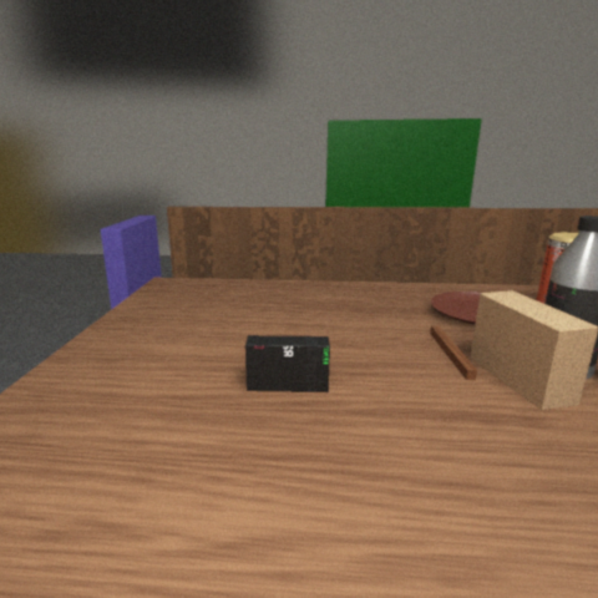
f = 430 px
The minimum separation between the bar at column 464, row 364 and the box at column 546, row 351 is 14 mm.
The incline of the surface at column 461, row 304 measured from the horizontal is 2 degrees.
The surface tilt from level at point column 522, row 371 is 90 degrees.
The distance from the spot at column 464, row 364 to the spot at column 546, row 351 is 91 mm.
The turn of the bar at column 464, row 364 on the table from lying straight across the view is 89 degrees.
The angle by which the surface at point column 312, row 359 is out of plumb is 0 degrees.
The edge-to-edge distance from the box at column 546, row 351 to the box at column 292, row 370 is 186 mm.
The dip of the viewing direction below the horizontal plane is 19 degrees.
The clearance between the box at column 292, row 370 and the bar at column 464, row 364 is 153 mm.
